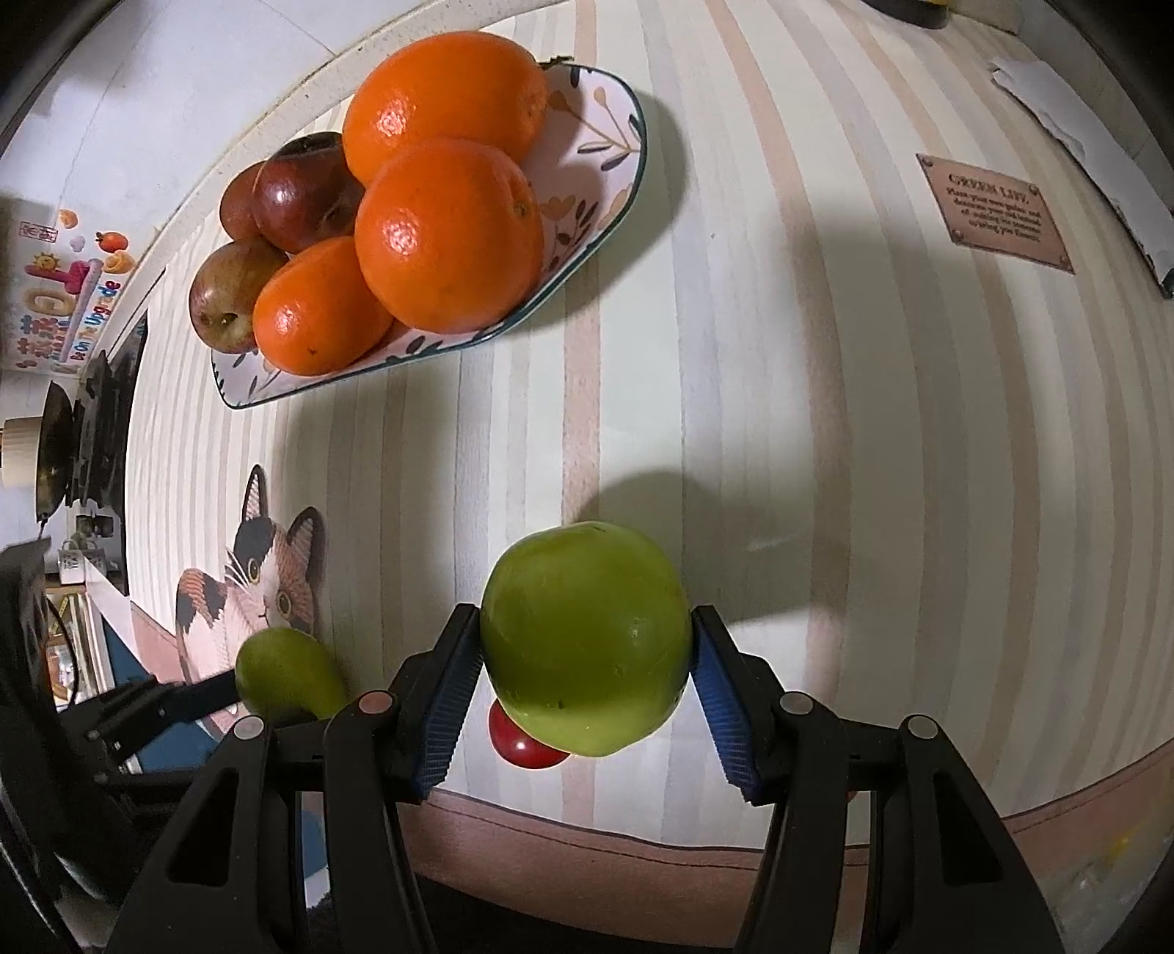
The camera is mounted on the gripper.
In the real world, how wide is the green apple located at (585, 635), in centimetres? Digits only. 5.0
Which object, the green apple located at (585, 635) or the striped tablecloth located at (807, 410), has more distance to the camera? striped tablecloth
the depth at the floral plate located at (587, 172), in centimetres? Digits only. 14.2
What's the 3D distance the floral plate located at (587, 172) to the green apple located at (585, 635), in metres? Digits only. 0.162
